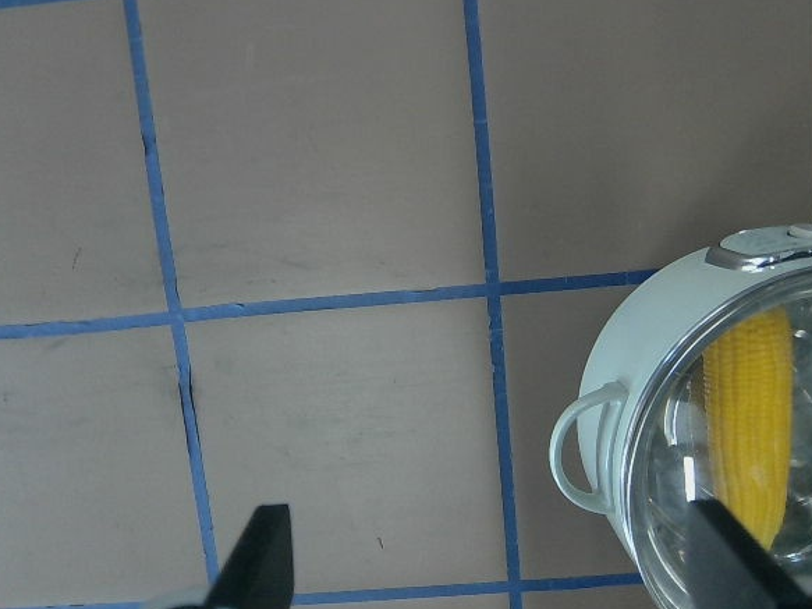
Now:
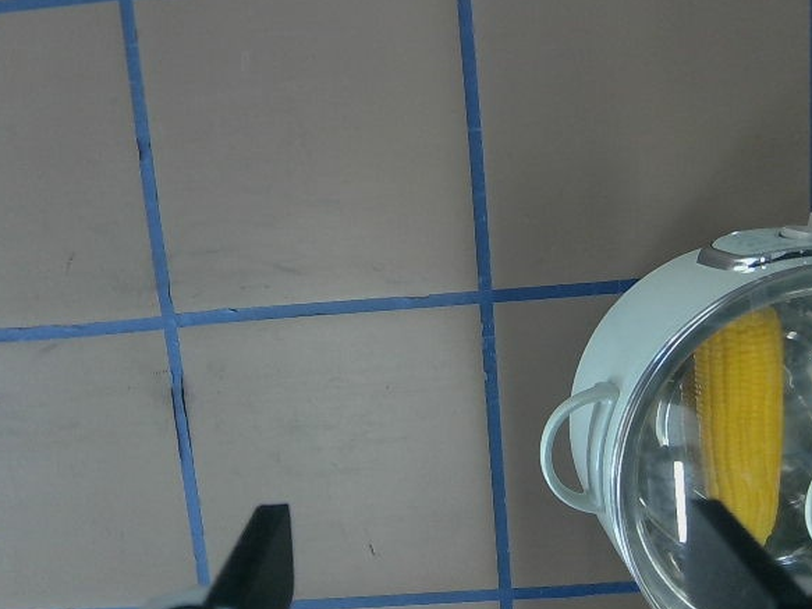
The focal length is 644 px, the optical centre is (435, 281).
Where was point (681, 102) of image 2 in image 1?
[692, 96]
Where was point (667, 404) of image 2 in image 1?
[675, 403]
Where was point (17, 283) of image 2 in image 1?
[24, 279]
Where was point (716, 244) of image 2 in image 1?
[724, 243]
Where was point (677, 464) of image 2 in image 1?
[686, 462]
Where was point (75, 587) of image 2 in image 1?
[87, 578]
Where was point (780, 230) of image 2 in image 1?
[789, 229]
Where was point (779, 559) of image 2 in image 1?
[786, 557]
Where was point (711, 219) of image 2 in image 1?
[720, 214]
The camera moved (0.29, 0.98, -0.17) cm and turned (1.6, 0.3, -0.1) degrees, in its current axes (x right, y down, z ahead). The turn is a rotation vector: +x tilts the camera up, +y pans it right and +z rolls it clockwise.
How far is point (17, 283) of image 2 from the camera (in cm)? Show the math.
Match in image 1: (24, 279)
Lens distortion: small
Corrected for the turn = (24, 279) rotated by (-1.6, -0.3, 0.1) degrees = (19, 296)
Disparity in y = 296 - 283 = 13 px
Pixels from centre = 296 - 281 = 15 px
Depth = (focal length * move down - pixels from centre * move ahead) / disparity = (644 * 0.98 - 15 * (-0.17)) / 13 = (631.12 - (-2.55)) / 13 = 633.67 / 13 = 48.7 cm
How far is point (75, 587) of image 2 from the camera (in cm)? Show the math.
Match in image 1: (87, 578)
Lens distortion: small
Corrected for the turn = (87, 578) rotated by (-1.6, -0.3, 0.1) degrees = (77, 600)
Disparity in y = 600 - 587 = 13 px
Pixels from centre = 600 - 281 = 319 px
Depth = (focal length * move down - pixels from centre * move ahead) / disparity = (644 * 0.98 - 319 * (-0.17)) / 13 = (631.12 - (-54.23)) / 13 = 685.35 / 13 = 52.7 cm
